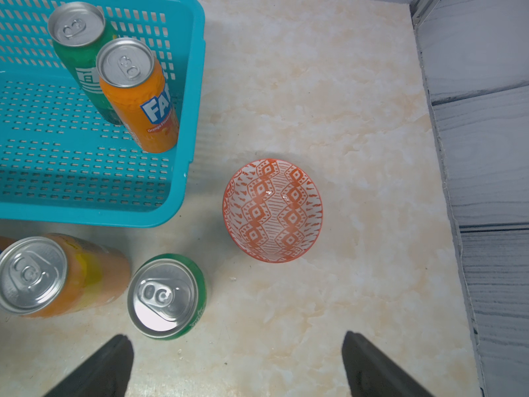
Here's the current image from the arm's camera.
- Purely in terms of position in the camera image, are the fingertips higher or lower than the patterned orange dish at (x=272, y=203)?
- In the camera image, the fingertips appear lower than the patterned orange dish at (x=272, y=203).
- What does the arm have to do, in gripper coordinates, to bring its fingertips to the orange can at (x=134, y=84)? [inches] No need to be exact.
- The gripper should go 4 in to the left, 4 in up and 7 in forward.
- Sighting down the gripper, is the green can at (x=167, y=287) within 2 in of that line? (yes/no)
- no
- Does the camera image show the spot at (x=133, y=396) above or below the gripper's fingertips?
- The spot at (x=133, y=396) appears below the gripper's fingertips in the camera image.
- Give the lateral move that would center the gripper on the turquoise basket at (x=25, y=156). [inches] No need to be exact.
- About 12 in to the left, I think.
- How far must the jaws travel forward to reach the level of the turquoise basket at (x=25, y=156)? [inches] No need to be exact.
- 9 in ahead.
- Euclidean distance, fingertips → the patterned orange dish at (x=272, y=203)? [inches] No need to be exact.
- 9 in in a straight line.
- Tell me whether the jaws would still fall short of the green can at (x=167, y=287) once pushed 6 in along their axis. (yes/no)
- no
